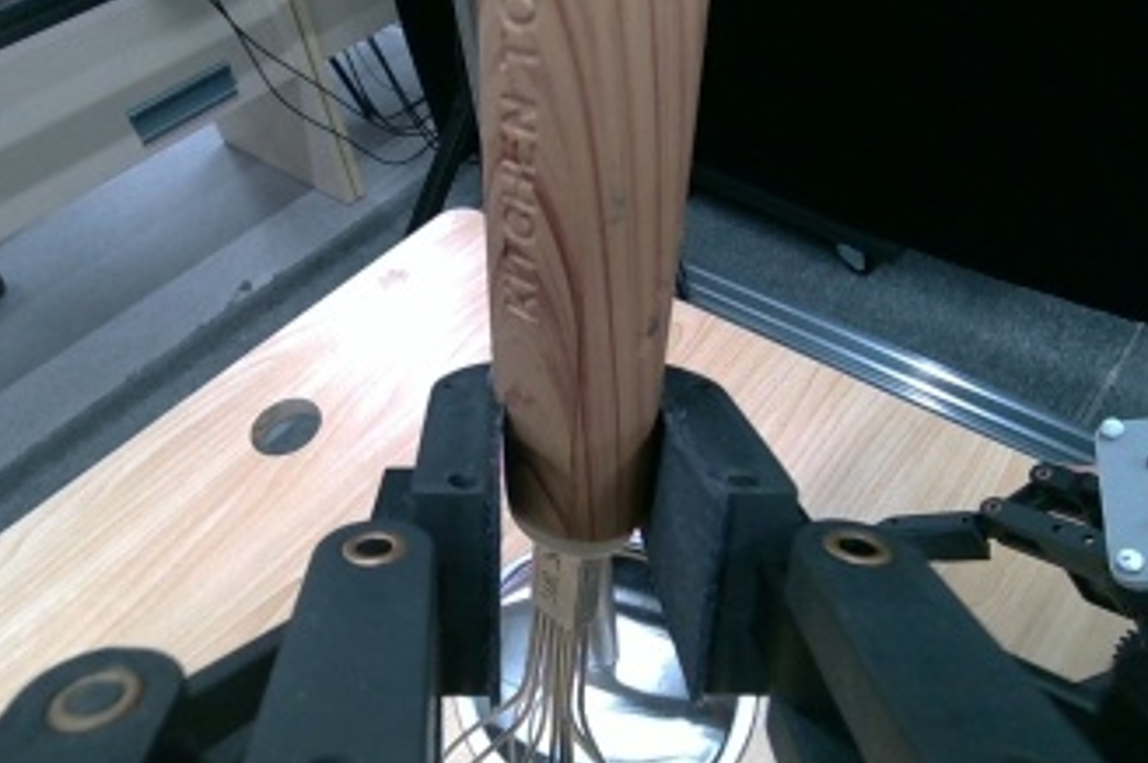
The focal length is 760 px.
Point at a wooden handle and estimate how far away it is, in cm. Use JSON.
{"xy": [589, 26], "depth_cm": 6.8}
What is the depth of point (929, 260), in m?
1.338
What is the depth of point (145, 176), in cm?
193.1
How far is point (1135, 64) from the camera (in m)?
0.859
